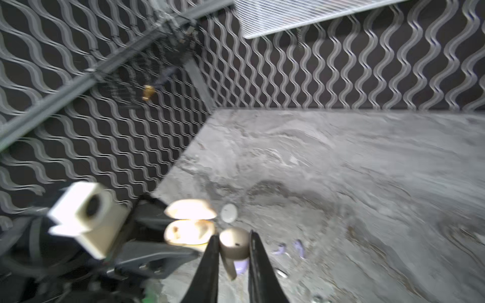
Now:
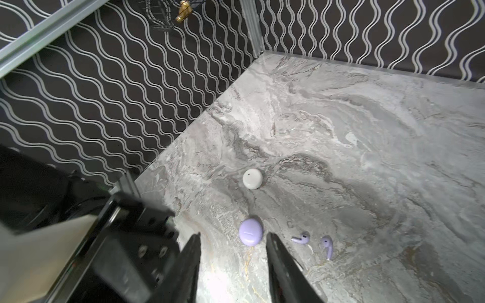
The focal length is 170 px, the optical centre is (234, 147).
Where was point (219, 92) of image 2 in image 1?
[184, 147]
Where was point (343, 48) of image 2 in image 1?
[272, 99]
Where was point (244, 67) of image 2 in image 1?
[202, 123]
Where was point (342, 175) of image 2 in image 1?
[295, 188]
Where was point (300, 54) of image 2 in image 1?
[244, 107]
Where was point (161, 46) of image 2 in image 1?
[127, 119]
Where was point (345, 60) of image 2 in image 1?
[277, 107]
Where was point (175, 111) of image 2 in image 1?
[145, 172]
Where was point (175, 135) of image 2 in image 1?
[147, 195]
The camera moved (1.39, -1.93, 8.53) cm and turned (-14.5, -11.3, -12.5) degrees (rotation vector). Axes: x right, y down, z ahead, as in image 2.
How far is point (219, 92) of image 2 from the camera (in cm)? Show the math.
Same point in image 1: (184, 147)
Lens distortion: small
Corrected for the turn = (184, 147) rotated by (14.5, 11.3, 12.5) degrees = (223, 97)
Disparity in y = 97 − 92 = 5 px, too small to triangulate
Depth by eye ≈ 75.3 cm
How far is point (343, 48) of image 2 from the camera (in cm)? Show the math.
Same point in image 1: (272, 99)
Lens distortion: small, but non-square pixels can throw off triangulation
Depth by eye ≈ 53.3 cm
